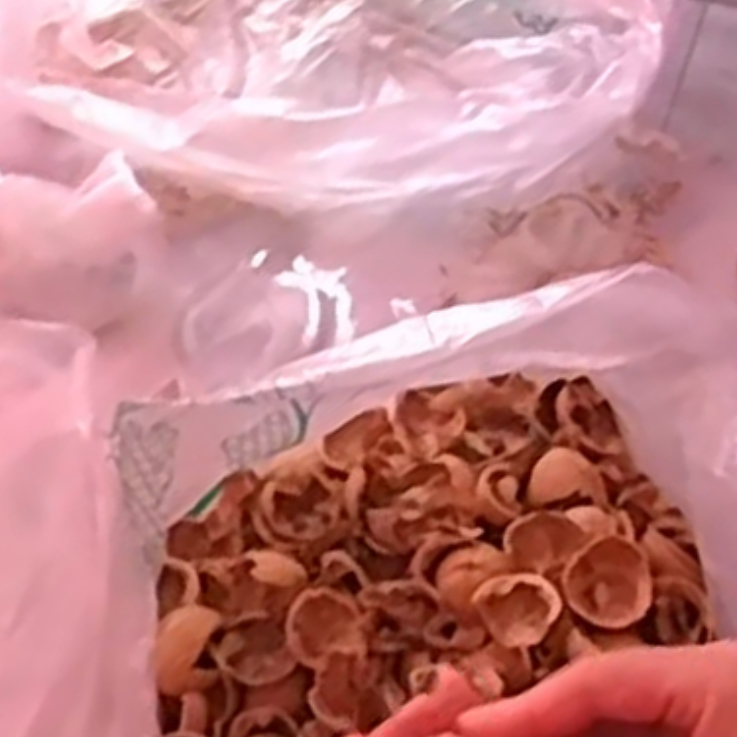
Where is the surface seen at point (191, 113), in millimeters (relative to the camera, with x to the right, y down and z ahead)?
(-85, -124, 659)

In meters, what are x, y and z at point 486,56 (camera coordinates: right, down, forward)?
(0.058, -0.155, 0.667)

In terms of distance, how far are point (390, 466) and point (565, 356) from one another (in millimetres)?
84

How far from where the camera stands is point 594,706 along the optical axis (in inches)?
15.41

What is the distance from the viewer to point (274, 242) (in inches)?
25.68

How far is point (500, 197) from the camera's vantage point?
63.8 centimetres

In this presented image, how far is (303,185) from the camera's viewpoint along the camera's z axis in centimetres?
64.4

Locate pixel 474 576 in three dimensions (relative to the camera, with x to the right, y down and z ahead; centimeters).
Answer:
(3.9, 7.6, 50.9)

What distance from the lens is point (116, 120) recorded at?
658 mm

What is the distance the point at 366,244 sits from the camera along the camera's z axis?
2.133 feet

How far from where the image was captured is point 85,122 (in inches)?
25.89

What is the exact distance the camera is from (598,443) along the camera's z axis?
0.569 m

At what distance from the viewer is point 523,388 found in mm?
585

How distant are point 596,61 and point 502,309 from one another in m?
0.172
